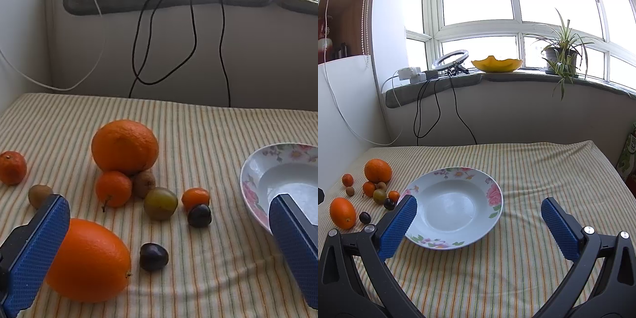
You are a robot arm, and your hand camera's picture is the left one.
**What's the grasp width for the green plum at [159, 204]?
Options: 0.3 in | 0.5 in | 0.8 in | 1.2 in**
1.2 in

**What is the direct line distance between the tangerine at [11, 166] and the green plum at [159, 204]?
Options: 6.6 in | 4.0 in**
6.6 in

